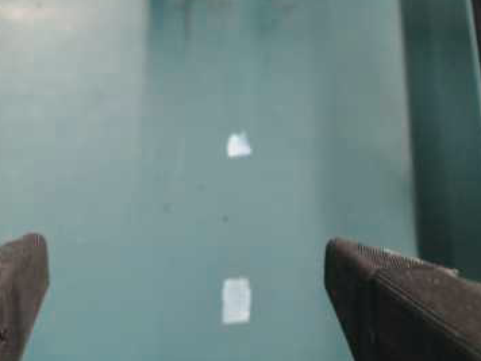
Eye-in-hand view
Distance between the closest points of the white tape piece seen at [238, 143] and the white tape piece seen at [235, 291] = 0.056 m
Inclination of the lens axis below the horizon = 57 degrees
